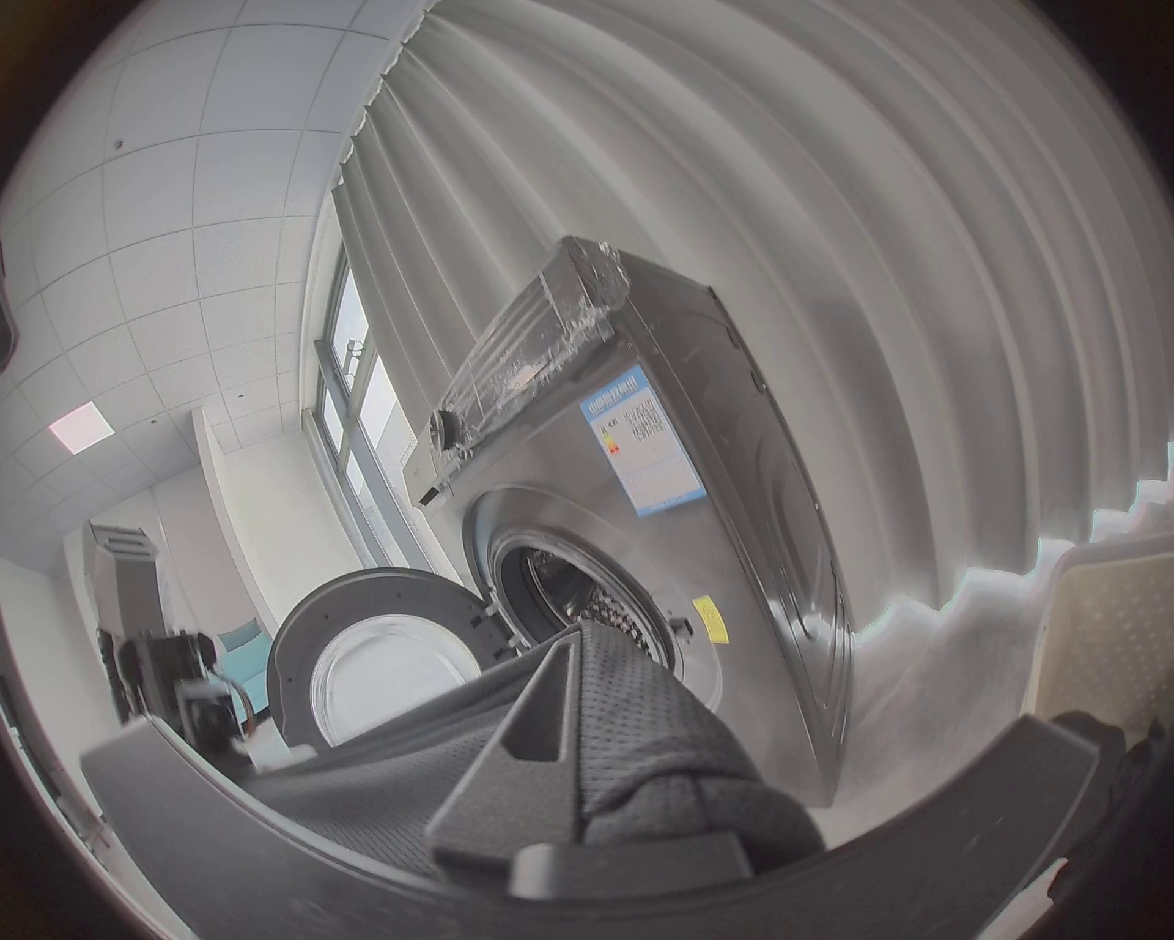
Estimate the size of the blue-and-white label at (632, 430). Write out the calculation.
Real span ≈ 10.9 cm
Edge pixels: (609, 384), (672, 506)
Span in pixels = √((672 - 609)² + (506 - 384)²) = 137 px
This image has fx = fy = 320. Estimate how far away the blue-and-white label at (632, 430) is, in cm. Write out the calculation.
Depth = focal length × real span / span in pixels = 320 × 10.9 / 137 = 25.5 cm
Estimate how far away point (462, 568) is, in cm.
59.4
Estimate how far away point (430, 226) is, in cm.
86.1
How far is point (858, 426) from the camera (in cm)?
50.2
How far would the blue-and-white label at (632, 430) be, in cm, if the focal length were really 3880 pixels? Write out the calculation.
Depth = focal length × real span / span in pixels = 3880 × 10.9 / 137 = 308.7 cm
